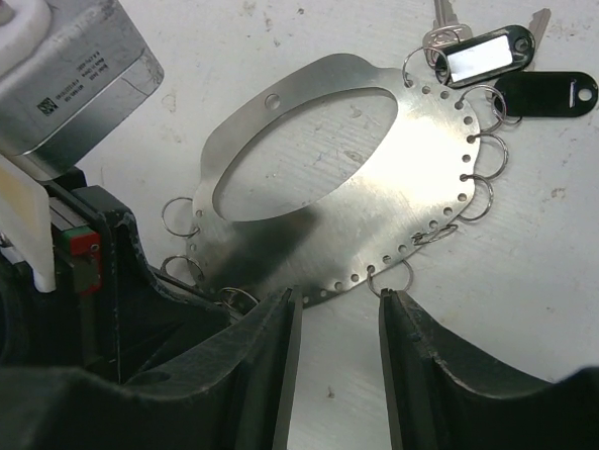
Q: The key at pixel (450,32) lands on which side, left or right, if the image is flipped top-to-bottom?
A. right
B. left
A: A
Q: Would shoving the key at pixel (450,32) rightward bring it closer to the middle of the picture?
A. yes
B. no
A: B
